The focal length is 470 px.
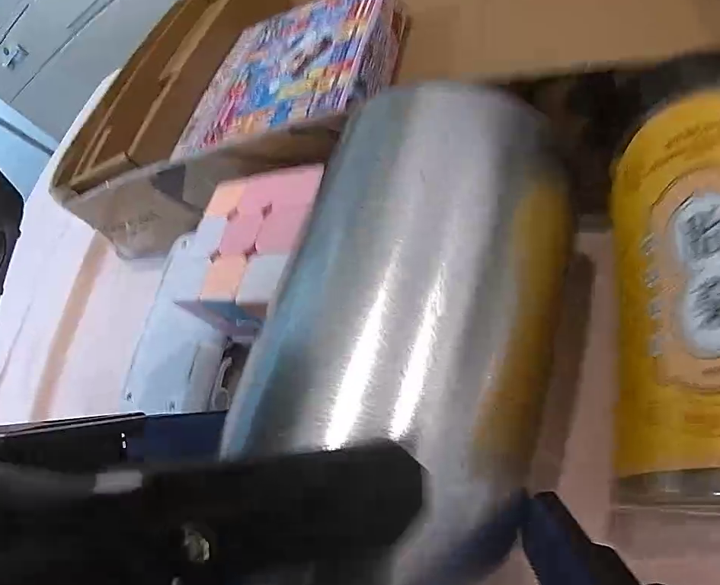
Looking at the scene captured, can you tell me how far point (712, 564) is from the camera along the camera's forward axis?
0.11m

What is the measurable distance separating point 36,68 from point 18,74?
0.09 metres

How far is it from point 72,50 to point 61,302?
0.90 meters

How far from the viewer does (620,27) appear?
224 millimetres

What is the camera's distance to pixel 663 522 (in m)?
0.13

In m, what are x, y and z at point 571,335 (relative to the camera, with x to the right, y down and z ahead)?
(0.087, 0.015, 0.178)

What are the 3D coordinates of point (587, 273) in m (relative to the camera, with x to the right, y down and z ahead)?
(0.098, -0.011, 0.187)

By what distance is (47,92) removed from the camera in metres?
1.03

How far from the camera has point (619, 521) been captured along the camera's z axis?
0.449ft

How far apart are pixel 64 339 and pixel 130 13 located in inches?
32.28

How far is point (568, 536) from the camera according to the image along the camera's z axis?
8.5cm

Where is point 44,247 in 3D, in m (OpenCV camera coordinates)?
(-0.389, -0.071, 0.488)

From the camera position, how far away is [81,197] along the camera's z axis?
286mm

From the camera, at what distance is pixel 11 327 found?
439 mm

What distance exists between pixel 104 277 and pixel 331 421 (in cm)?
35.3

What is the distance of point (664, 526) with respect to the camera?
0.420 ft
